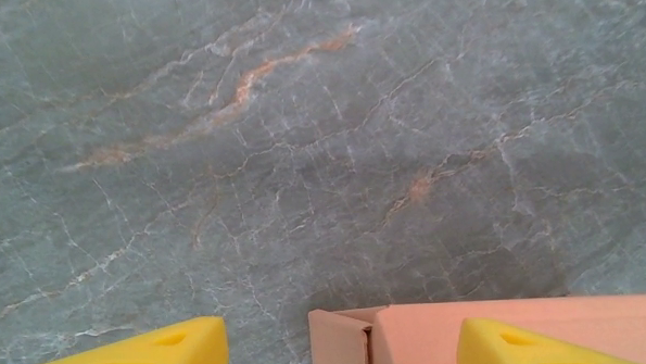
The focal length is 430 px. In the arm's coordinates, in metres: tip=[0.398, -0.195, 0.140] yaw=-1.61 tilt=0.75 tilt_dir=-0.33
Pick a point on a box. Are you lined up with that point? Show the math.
Box: at (383, 360)
Spot straight below the gripper: (279, 313)
Gap right in the image ≈ 0.016 m
Gap up in the image ≈ -0.008 m
Image right, in the arm's axes = (cos(yaw), sin(yaw)) = (cos(-1.61), sin(-1.61)) = (-0.039, -0.999)
Image up, in the arm's axes = (-sin(yaw), cos(yaw)) = (0.999, -0.039)
Move = gap right × image right + gap up × image up = 0.016 × (-0.039, -0.999) + (-0.008) × (0.999, -0.039) = (-0.009, -0.016) m
New position = tip + move = (0.398, -0.195) + (-0.009, -0.016) = (0.389, -0.211) m
Length of the move = √((-0.009)² + (-0.016)²) = 0.018 m
Lined up (within 0.02 m)? 0.018 < 0.02, so yes
